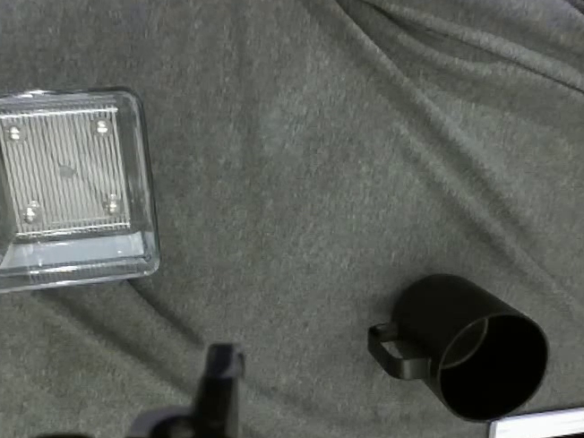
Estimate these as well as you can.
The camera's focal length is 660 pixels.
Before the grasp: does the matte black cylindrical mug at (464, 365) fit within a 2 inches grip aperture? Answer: no
